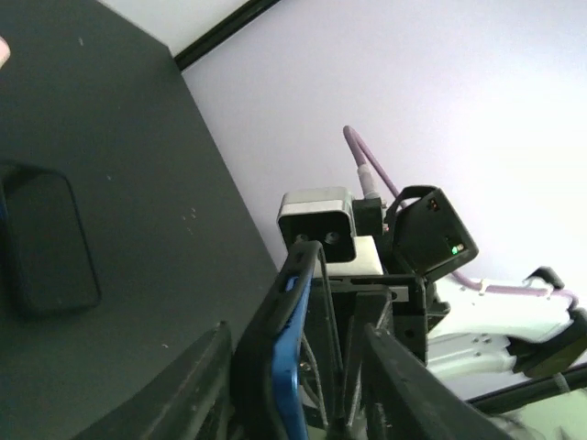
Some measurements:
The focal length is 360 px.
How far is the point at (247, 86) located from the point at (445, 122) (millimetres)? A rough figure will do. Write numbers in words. four hundred sixty-two millimetres
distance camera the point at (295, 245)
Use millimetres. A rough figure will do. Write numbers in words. one hundred thirty-nine millimetres
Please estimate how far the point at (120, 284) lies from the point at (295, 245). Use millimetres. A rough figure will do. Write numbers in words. three hundred twenty-five millimetres
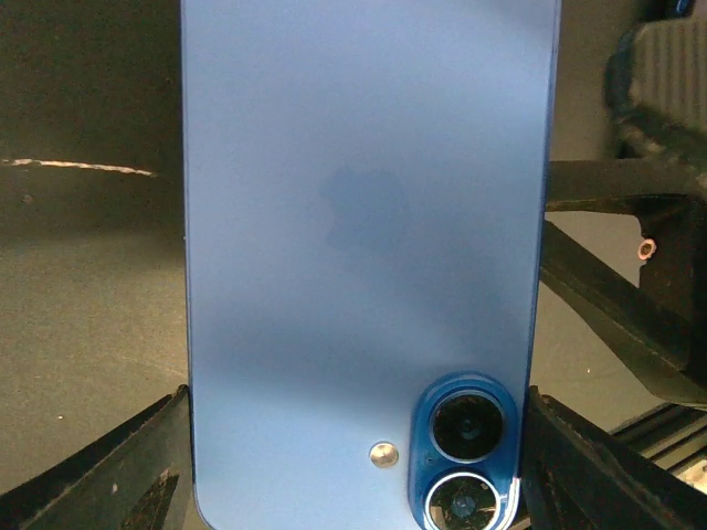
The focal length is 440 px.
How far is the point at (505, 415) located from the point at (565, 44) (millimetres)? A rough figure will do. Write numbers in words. one hundred sixty-six millimetres
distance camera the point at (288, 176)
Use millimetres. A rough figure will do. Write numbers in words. eighty-three millimetres
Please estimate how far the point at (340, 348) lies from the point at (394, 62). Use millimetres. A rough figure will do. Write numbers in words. fifty-six millimetres
